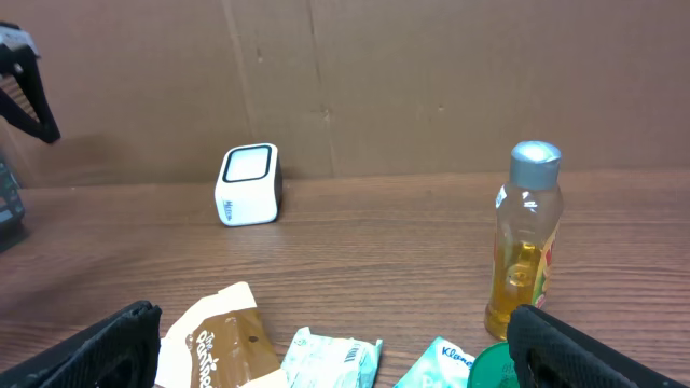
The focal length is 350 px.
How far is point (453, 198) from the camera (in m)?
0.525
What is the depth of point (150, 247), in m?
0.504
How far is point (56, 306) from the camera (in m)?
0.408
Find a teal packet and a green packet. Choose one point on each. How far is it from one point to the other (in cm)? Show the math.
Teal packet: at (439, 371), depth ≈ 24.5 cm
Green packet: at (327, 362), depth ≈ 27.0 cm
Difference across the image ≈ 8.0 cm
Depth difference = 27.0 - 24.5 = 2.5 cm
Straight-line distance = √(difference across the image² + depth difference²) = √(8.0² + 2.5²) = 8.4 cm
